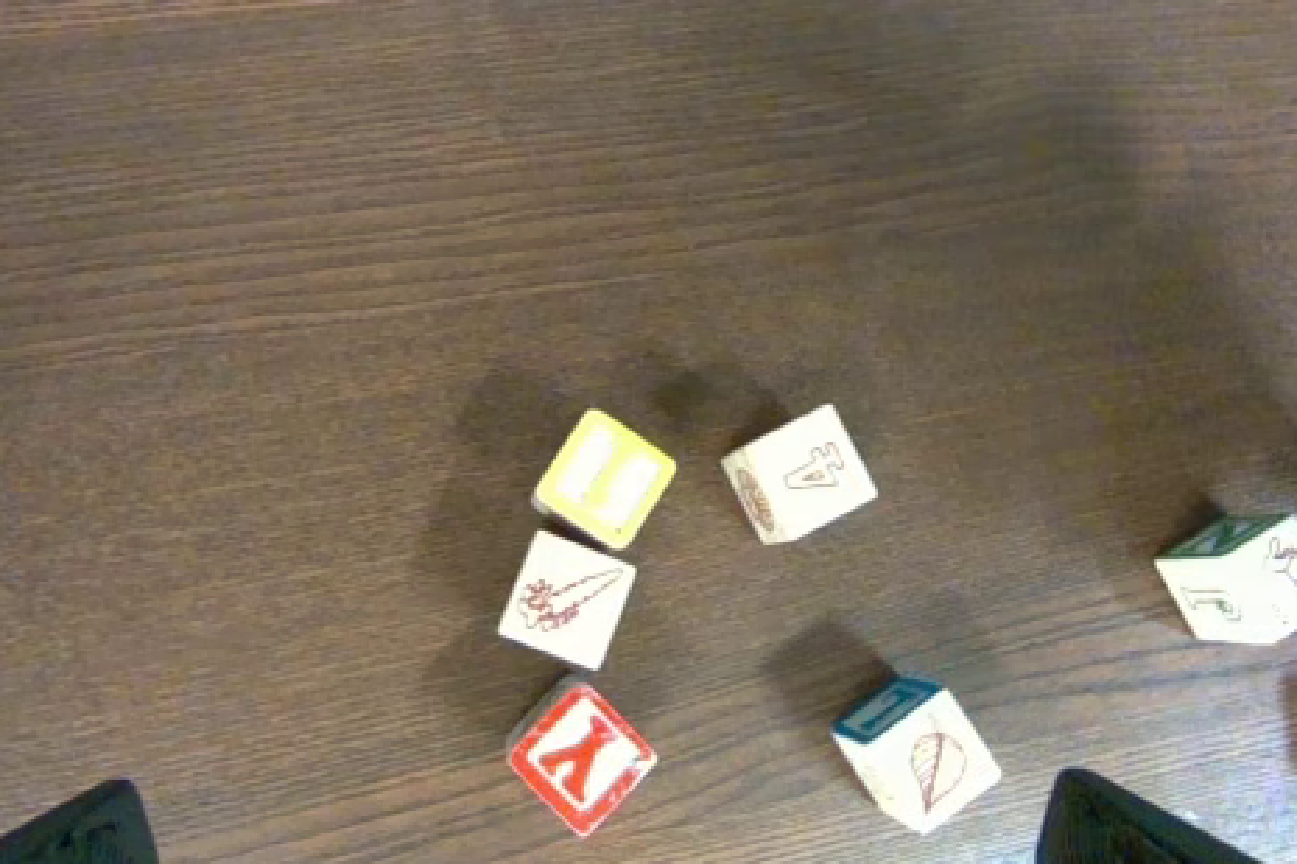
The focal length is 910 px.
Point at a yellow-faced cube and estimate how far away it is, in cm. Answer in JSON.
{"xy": [602, 476], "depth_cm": 25.2}
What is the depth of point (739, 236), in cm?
29.7
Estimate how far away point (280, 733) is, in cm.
26.6
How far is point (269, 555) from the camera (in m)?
0.270
